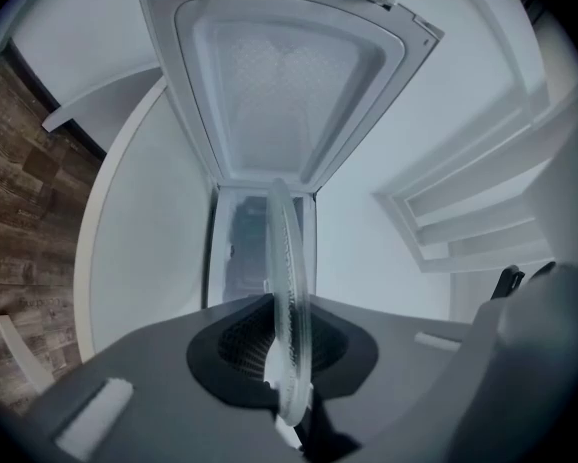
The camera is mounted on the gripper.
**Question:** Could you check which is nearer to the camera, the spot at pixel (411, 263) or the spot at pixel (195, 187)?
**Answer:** It looks like the spot at pixel (195, 187) is nearer.

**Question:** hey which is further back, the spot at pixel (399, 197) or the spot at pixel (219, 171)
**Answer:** the spot at pixel (399, 197)

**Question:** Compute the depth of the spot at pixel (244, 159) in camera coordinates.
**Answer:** Maybe 24.3 centimetres.

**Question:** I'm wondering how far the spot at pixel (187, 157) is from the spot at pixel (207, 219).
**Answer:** Estimated: 15.1 centimetres.

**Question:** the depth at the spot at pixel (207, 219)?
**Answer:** About 31.2 centimetres.

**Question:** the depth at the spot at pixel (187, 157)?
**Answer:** I'd say 19.2 centimetres.

